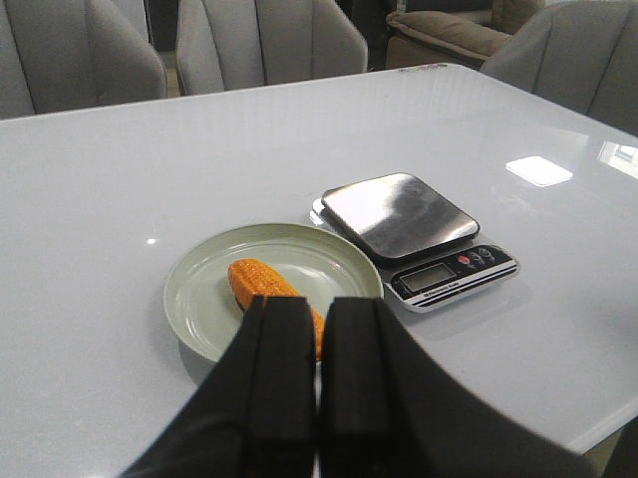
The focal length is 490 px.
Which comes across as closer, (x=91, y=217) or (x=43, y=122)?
(x=91, y=217)

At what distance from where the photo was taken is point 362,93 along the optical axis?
3.187 ft

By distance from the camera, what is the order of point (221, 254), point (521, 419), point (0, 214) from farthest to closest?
1. point (0, 214)
2. point (221, 254)
3. point (521, 419)

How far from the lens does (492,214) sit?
2.039ft

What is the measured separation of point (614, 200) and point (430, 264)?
34.5 cm

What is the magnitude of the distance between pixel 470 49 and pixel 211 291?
156.8 cm

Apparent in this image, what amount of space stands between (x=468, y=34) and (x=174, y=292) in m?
1.63

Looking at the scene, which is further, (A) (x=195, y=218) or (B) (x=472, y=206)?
(B) (x=472, y=206)

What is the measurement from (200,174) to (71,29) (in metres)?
0.59

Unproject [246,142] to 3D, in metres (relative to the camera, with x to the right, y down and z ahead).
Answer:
(-0.114, -0.115, 0.760)

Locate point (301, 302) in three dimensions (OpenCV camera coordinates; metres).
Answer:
(-0.004, 0.019, 0.109)

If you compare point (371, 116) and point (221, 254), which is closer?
point (221, 254)

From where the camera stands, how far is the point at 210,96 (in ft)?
3.00

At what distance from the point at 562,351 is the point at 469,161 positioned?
1.193 ft

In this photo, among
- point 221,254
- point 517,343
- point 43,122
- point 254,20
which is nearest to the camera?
point 517,343

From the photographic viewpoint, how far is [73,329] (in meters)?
0.43

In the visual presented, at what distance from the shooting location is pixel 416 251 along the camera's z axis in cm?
48.9

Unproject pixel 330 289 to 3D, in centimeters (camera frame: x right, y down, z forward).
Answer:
(1.0, 7.1, 48.1)

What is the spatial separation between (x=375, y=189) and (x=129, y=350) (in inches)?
12.53

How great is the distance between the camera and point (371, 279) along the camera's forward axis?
469mm

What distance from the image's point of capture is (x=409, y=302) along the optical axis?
17.57 inches

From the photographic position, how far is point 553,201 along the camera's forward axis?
65.7 centimetres

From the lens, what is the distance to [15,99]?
3.333 feet
